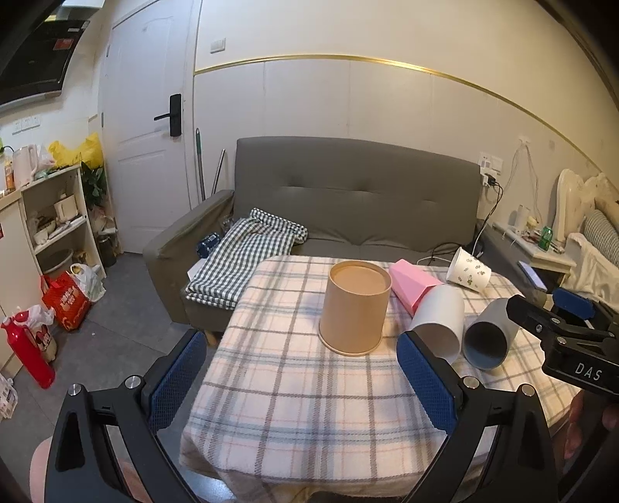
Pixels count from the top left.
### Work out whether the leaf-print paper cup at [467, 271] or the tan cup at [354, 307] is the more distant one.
the leaf-print paper cup

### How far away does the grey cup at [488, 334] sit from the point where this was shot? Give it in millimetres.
The camera is 268 millimetres from the grey cup at [488, 334].

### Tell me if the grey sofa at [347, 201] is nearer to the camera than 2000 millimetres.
yes

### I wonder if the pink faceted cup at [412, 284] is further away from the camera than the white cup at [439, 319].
yes

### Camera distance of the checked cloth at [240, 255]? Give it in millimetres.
Approximately 799 millimetres.

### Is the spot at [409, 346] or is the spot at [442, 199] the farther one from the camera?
The spot at [442, 199].

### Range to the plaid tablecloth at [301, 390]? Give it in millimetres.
Approximately 225 millimetres.

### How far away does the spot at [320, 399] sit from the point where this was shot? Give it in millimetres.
It's about 215 millimetres away.

